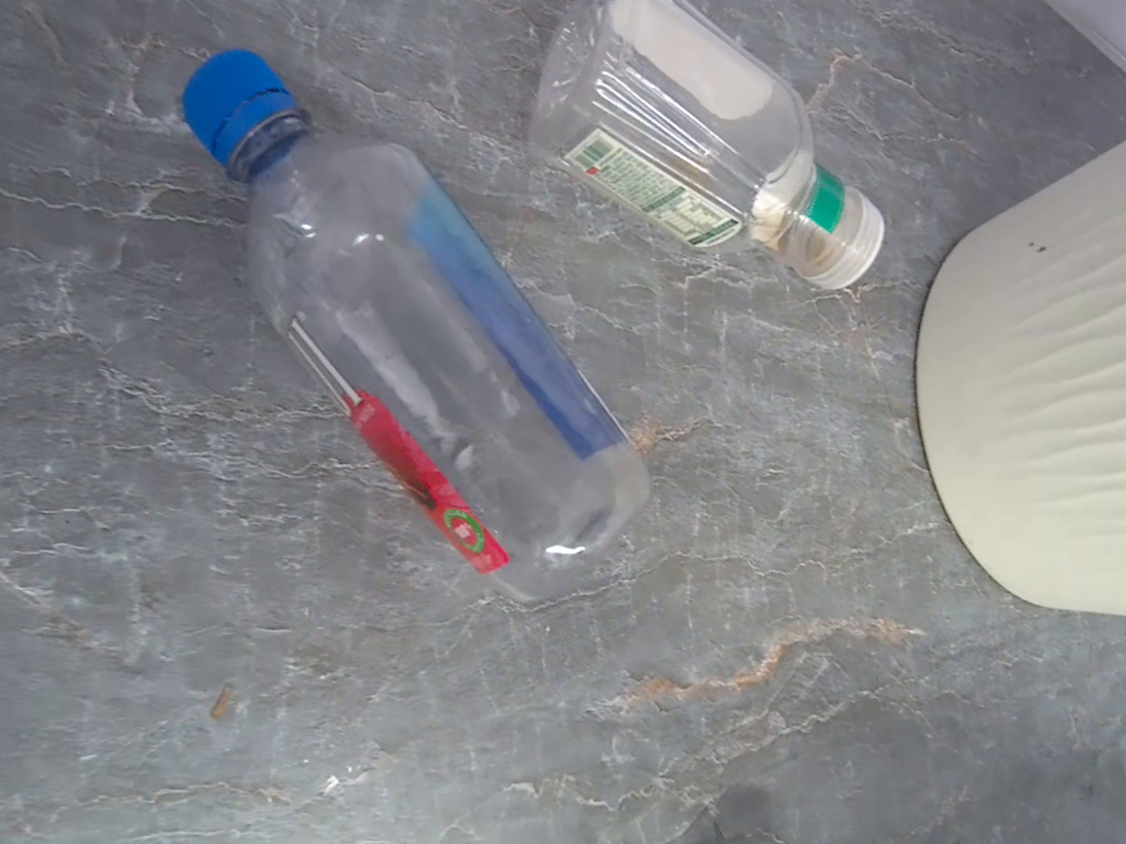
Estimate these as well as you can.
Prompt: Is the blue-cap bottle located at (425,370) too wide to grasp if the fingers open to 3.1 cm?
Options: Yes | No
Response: Yes

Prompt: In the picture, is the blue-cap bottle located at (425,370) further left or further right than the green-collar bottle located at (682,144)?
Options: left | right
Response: left

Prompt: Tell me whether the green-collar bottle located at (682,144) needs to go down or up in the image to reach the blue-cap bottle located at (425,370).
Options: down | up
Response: down

